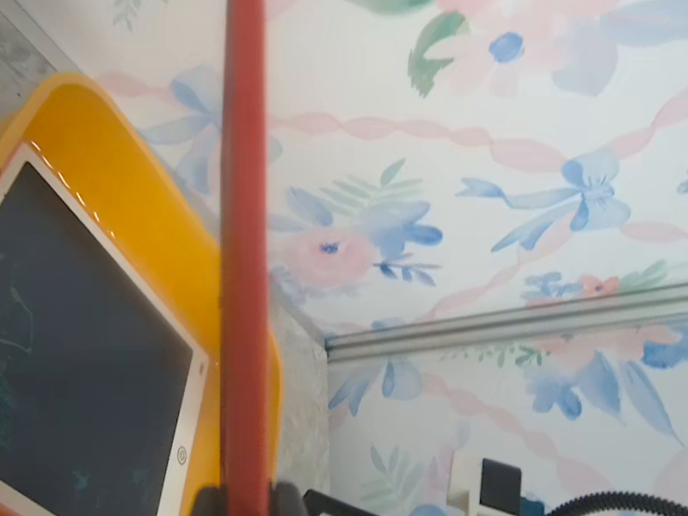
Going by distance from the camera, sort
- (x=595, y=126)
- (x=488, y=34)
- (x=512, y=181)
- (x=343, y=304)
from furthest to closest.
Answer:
(x=343, y=304) > (x=512, y=181) > (x=595, y=126) > (x=488, y=34)

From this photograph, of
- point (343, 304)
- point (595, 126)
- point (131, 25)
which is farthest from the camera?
point (343, 304)

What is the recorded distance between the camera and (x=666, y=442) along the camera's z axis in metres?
0.815

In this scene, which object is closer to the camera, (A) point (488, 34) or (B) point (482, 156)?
(A) point (488, 34)

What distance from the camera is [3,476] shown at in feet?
1.044

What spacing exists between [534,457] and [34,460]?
26.47 inches

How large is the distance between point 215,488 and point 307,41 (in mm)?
431

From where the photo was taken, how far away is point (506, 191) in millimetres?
674

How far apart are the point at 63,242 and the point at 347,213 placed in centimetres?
36.3

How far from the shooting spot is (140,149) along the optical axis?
38.8 cm

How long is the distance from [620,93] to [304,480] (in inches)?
20.80

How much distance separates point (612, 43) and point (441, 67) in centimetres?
13.6

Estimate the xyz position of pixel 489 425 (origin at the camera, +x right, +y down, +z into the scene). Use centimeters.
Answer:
(18.9, 20.8, 87.7)

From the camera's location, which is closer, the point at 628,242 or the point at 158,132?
the point at 158,132

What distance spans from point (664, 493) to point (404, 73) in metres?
0.584

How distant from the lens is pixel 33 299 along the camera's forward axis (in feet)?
1.168

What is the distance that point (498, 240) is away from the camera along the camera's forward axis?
75.5 cm

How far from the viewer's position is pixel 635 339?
873mm

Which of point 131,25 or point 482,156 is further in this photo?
point 482,156

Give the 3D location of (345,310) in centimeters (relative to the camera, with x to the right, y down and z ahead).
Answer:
(-0.7, 6.8, 89.3)

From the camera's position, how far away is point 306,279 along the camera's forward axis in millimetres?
808

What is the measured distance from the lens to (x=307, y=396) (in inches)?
31.72

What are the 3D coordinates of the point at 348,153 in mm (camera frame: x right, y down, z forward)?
(0, -103, 596)
